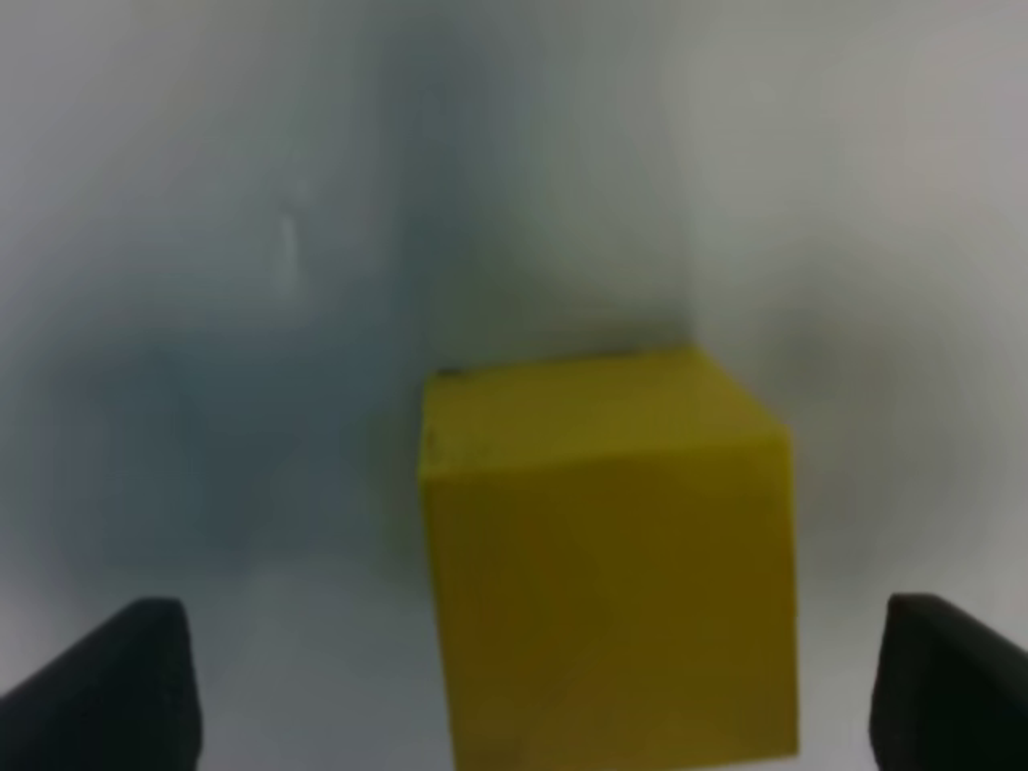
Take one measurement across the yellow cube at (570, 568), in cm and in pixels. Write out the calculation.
True size ≈ 4.5 cm
Endpoints: (433, 581), (794, 547)
Apparent size = sqrt((794 - 433)^2 + (581 - 547)^2) = 363 px
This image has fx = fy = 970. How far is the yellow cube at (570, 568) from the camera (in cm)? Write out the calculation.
Depth = focal length * true size / apparent size = 970 * 4.5 / 363 = 12.0 cm
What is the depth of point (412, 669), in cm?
17.3
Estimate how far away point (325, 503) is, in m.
0.165
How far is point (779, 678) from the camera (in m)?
0.127
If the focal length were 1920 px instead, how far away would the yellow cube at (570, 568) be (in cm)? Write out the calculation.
Depth = focal length * true size / apparent size = 1920 * 4.5 / 363 = 23.8 cm
